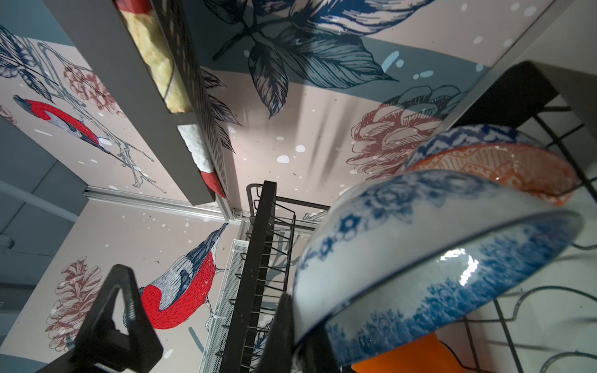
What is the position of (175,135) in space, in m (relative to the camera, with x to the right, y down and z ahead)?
(-0.129, -0.047, 0.221)

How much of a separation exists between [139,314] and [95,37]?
0.185m

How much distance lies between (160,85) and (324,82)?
23.8cm

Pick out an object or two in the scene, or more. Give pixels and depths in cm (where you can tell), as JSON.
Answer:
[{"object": "salmon-orange bowl", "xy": [497, 168]}, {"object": "dark blue bowl", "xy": [478, 135], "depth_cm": 14.6}, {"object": "plain orange bowl", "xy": [407, 355]}, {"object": "blue-white floral bowl", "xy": [419, 258]}]

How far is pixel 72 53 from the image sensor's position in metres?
0.356

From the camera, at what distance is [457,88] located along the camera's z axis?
301mm

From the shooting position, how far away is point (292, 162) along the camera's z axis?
519 mm

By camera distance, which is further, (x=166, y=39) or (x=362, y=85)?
(x=362, y=85)

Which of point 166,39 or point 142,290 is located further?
point 142,290

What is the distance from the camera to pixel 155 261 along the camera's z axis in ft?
2.345

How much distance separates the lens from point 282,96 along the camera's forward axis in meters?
0.368

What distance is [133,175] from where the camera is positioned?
0.673 metres

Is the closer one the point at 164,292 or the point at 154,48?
the point at 154,48

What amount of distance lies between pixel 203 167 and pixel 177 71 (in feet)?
0.412

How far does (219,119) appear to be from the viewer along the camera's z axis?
1.437 ft

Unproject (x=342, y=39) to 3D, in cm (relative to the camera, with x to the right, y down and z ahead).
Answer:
(6.0, -18.1, 28.1)

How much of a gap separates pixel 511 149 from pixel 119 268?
11.20 inches

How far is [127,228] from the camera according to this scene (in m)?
0.748
